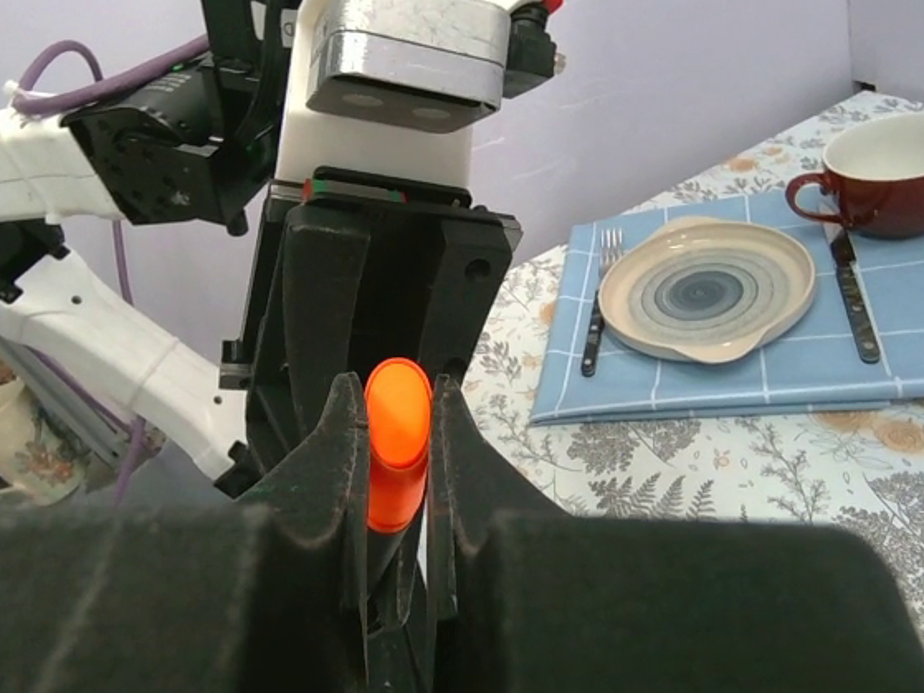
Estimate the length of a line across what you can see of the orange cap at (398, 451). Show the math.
Real span ≈ 3.6 cm
Opposite edges: (398, 358), (398, 530)
Span in pixels = 530 − 358 = 172 px
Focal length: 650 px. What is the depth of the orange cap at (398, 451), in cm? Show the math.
Distance = focal length × real span / span in pixels = 650 × 3.6 / 172 = 13.6 cm
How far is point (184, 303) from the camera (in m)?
0.763
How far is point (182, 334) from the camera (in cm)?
78.2
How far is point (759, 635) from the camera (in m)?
0.031
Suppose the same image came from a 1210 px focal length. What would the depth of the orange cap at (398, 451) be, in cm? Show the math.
Distance = focal length × real span / span in pixels = 1210 × 3.6 / 172 = 25.3 cm
